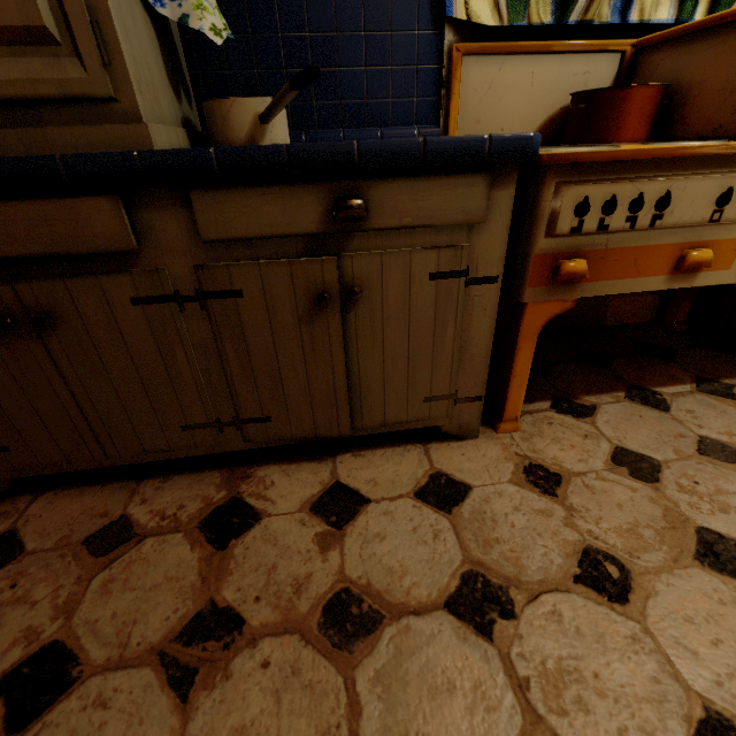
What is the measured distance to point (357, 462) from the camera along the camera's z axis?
1091mm

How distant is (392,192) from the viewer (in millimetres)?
754

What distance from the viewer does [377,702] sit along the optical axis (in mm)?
621

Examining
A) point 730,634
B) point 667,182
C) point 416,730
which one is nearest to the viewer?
point 416,730

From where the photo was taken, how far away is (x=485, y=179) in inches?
30.2

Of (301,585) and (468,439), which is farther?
(468,439)

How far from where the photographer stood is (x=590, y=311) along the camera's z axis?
1.75 meters

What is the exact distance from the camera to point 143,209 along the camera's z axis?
2.36 ft

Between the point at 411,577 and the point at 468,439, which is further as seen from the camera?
the point at 468,439

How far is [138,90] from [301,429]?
0.84 m

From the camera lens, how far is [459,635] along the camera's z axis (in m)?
0.70

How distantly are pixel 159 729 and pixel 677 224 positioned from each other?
147 centimetres

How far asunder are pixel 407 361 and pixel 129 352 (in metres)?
0.67

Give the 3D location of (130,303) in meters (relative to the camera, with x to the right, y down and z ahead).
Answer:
(-0.52, -0.14, 0.80)

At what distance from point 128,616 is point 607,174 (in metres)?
1.40

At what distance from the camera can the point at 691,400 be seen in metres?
1.28

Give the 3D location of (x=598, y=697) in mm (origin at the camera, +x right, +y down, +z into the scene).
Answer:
(385, 550, 614)

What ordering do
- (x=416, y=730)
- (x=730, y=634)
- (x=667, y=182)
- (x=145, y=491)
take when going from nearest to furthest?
(x=416, y=730), (x=730, y=634), (x=667, y=182), (x=145, y=491)

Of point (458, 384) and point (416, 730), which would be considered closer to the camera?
point (416, 730)

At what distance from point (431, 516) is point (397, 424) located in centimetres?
27

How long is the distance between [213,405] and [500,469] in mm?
810

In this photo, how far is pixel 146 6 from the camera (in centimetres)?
84

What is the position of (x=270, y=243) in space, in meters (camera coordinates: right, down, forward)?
(-0.21, -0.27, 0.78)
